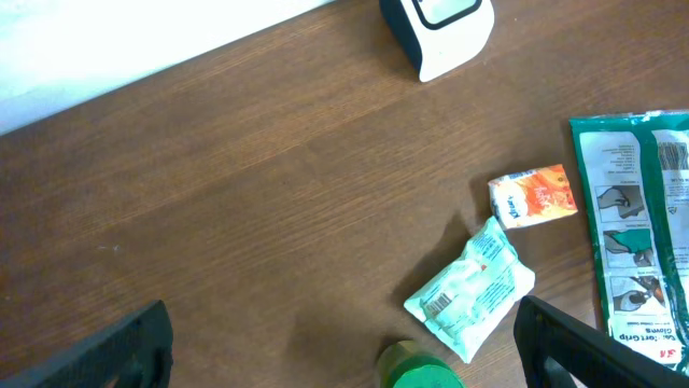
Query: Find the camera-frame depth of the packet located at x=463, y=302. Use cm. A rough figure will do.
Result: 34
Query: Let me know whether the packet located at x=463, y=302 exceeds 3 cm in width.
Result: Yes
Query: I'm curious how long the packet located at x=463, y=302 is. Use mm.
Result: 112
